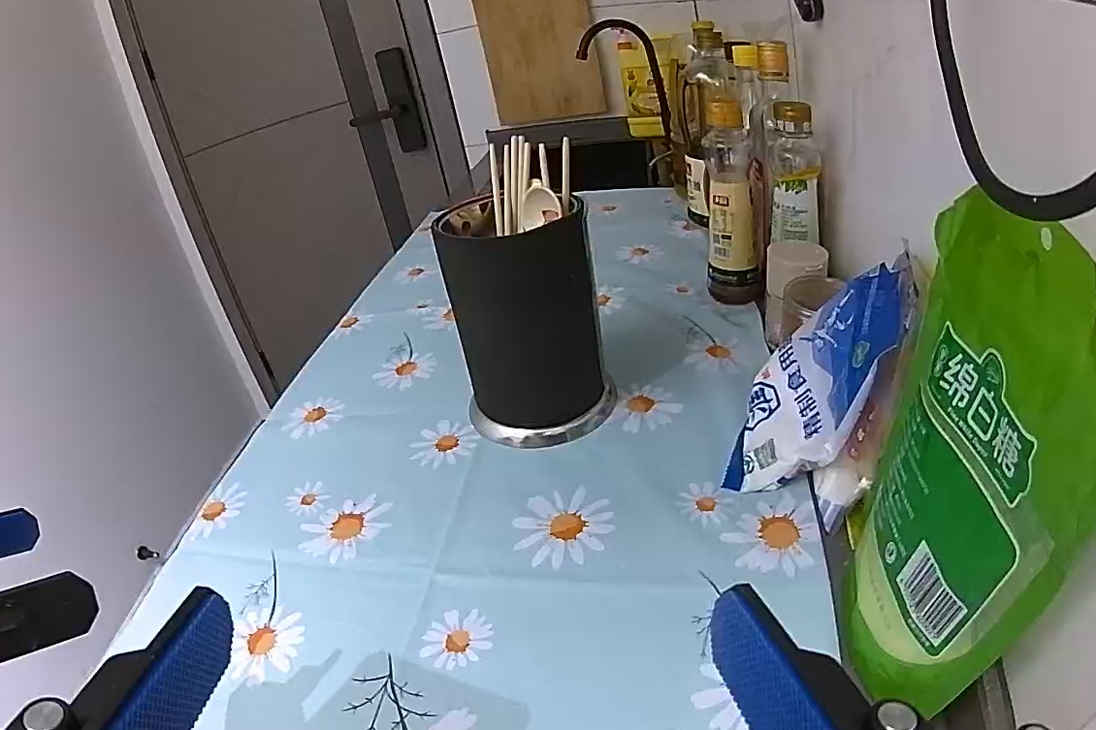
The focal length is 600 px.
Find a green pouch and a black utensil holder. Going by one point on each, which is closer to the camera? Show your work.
Green pouch: pixel (961, 491), depth: about 17.6 cm
Black utensil holder: pixel (525, 295), depth: about 37.7 cm
Compare the depths: 17.6 < 37.7
Answer: green pouch
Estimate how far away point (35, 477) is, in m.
1.231
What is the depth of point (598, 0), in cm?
104.1
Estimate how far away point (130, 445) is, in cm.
155.5
